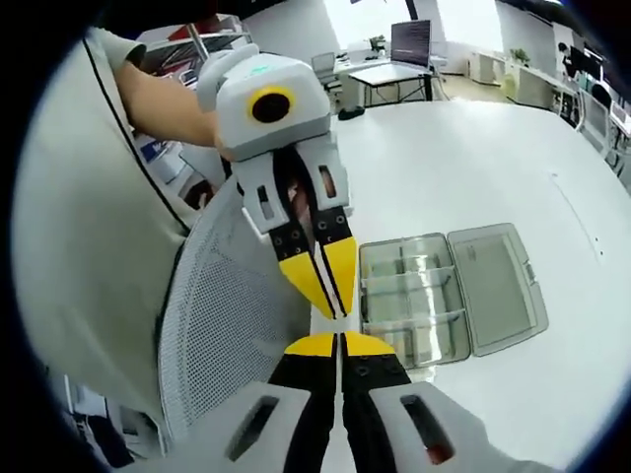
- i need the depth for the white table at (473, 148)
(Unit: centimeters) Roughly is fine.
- It's roughly 39 cm from the lens.
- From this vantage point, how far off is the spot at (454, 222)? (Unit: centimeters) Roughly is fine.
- About 30 cm from the camera.
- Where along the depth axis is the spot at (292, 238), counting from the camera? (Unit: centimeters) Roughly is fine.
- Estimated at 13 cm.
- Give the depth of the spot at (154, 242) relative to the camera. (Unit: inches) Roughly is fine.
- About 7 in.
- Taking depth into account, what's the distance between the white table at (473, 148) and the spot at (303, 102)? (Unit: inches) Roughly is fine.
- It comes to 19 in.
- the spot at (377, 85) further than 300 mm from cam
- Yes.
